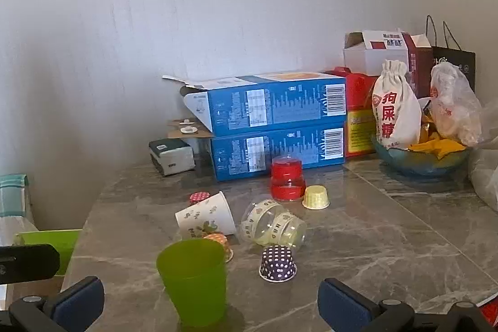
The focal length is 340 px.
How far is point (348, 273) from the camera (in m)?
0.401
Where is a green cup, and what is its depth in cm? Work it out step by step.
Location: (189, 262)
Endpoints: (190, 239), (192, 326)
Apparent span = √((192 − 190)² + (326 − 239)²) = 87 px
Physical span ≈ 9.8 cm
Depth = focal length × physical span ÷ apparent span = 340 × 9.8 ÷ 87 = 38.3 cm
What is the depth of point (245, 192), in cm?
67.3
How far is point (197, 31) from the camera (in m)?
0.830
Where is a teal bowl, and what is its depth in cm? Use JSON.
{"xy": [408, 162], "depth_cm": 57.8}
